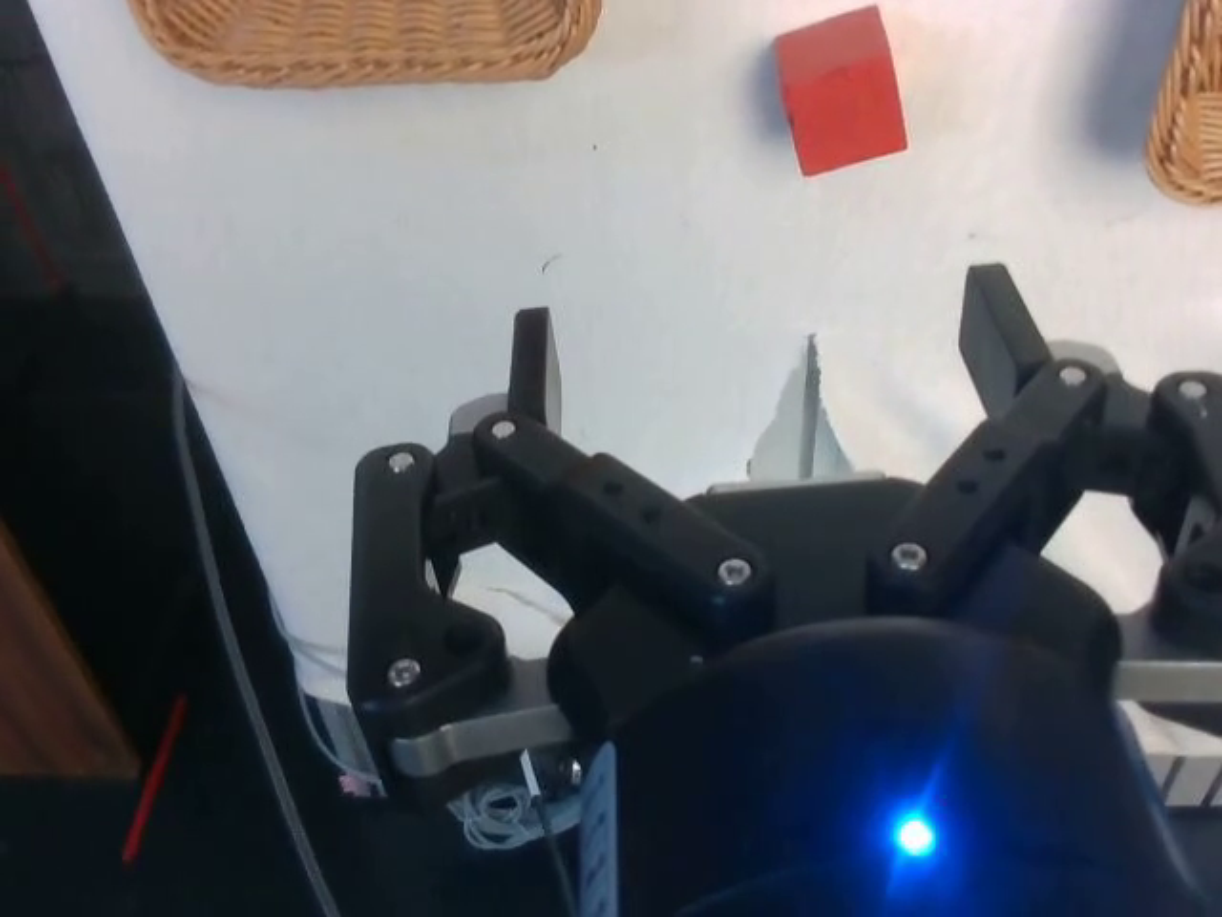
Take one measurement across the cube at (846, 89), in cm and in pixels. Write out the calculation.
Physical span: about 4.7 cm
Endpoints: (786, 105), (895, 77)
Span in pixels = sqrt((895 - 786)^2 + (105 - 77)^2) = 113 px
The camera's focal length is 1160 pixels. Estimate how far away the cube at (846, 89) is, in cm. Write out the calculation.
Distance from the camera = focal length * physical span / span in pixels = 1160 * 4.7 / 113 = 48.2 cm
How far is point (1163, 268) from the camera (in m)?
0.620
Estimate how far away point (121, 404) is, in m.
1.474
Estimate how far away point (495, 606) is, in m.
0.842
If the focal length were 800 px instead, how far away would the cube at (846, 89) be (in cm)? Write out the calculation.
Distance from the camera = focal length * physical span / span in pixels = 800 * 4.7 / 113 = 33.3 cm
